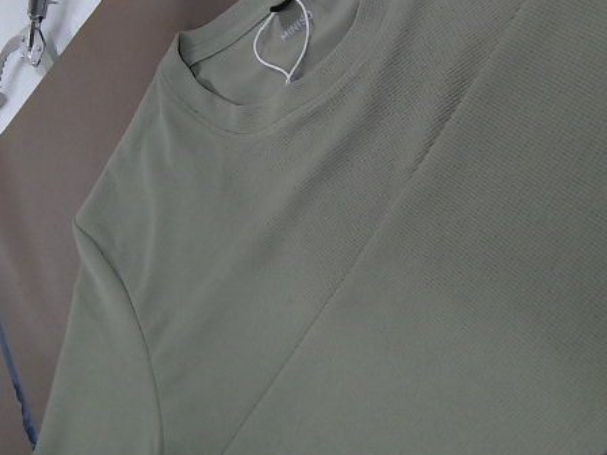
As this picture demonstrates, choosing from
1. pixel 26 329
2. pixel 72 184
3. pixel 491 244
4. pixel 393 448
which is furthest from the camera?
pixel 26 329

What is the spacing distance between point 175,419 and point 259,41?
0.862ft

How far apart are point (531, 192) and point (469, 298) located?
0.062 m

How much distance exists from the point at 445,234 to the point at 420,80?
3.31 inches

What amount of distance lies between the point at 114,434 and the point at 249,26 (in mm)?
315

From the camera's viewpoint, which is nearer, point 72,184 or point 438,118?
point 438,118

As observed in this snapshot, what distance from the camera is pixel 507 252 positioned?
0.301 m

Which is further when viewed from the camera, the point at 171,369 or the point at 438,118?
the point at 171,369

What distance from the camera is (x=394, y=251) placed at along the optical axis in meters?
0.339

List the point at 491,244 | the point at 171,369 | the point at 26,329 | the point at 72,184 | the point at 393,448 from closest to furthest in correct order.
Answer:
the point at 491,244, the point at 393,448, the point at 171,369, the point at 72,184, the point at 26,329

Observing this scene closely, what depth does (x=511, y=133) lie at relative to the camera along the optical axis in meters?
0.298

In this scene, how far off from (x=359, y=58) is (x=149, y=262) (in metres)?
0.217

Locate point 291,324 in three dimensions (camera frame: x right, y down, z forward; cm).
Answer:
(-0.7, 5.8, 38.4)

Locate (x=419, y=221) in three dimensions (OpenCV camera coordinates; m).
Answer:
(0.062, -0.003, 0.330)

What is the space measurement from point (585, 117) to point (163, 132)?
0.951 feet

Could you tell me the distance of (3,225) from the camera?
22.89 inches

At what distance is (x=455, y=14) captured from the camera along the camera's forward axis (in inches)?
12.43

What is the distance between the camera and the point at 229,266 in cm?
41.5

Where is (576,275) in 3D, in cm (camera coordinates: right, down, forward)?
(12.5, 2.2, 28.0)

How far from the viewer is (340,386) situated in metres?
0.362

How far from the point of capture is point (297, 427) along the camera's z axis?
38.1 cm

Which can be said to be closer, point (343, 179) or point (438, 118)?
point (438, 118)

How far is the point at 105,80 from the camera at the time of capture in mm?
494
